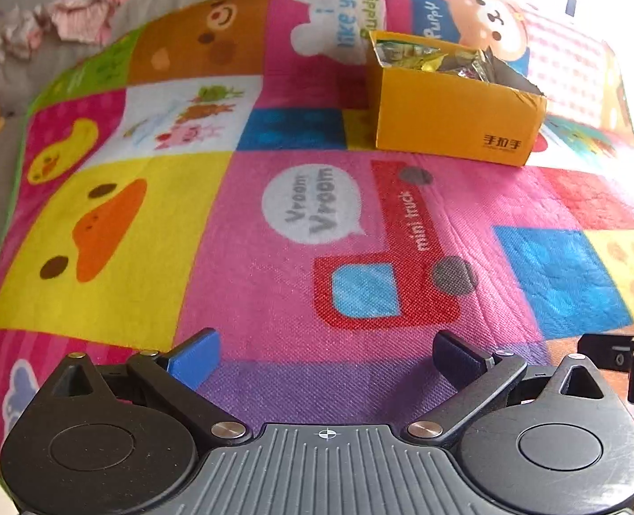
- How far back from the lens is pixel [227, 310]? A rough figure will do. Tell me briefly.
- Measured from the camera, pixel [227, 310] is 17 cm away.
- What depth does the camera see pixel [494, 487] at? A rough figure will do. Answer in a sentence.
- The distance between the camera and pixel [494, 487] comes out to 4 cm.
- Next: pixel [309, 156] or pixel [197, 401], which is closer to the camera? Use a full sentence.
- In this photo, of pixel [309, 156] and pixel [197, 401], the one closer to the camera is pixel [197, 401].
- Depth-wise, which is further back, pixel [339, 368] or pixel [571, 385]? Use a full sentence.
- Between pixel [339, 368] and pixel [571, 385], the object deeper in the scene is pixel [339, 368].
